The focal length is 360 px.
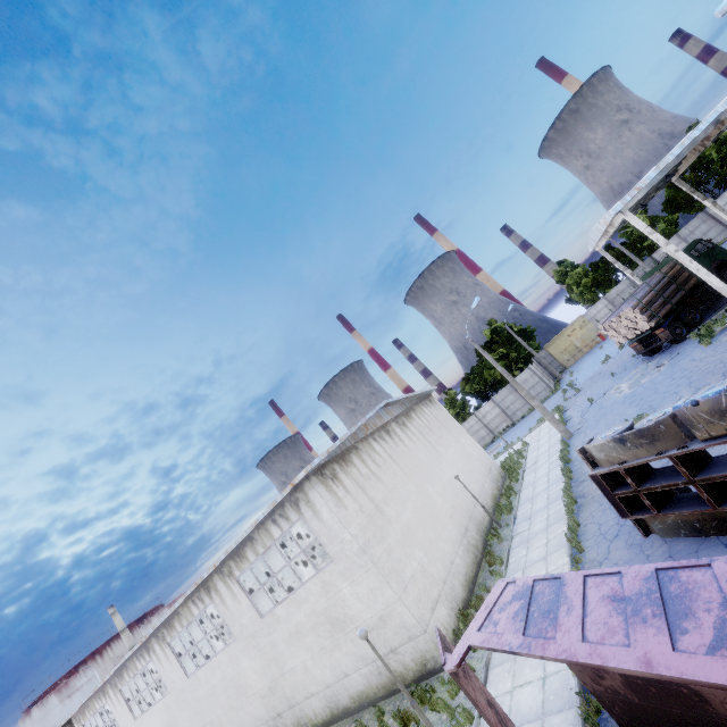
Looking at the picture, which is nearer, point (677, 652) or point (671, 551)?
point (677, 652)

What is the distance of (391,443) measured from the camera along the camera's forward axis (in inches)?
769

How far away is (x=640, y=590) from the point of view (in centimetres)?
446

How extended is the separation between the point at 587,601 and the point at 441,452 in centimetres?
1764

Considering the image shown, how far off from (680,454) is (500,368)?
1578cm

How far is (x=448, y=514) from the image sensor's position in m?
18.2

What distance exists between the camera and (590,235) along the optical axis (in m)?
28.0

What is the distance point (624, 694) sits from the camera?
605 centimetres

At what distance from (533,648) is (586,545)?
8958 mm

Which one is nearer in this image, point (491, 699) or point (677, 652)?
point (677, 652)

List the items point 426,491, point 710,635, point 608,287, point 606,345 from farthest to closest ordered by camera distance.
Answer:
point 608,287 > point 606,345 > point 426,491 > point 710,635

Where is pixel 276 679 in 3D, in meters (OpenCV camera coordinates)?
(-3.85, 14.02, 16.11)

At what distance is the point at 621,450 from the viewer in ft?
31.4

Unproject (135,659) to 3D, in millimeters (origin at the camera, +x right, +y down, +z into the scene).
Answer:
(-13559, 17617, 21641)

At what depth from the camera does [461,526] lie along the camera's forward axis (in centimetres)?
1817

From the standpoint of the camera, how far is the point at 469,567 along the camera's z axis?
16.3m

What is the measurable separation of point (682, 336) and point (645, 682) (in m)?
22.5

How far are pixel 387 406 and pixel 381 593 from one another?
1077 cm

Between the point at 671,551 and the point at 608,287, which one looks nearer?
the point at 671,551

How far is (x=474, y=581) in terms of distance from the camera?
15.8 metres

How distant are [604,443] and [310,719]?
54.4 ft

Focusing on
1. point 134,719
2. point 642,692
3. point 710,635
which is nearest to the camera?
point 710,635

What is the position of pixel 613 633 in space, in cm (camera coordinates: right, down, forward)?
(294, 317, 427)
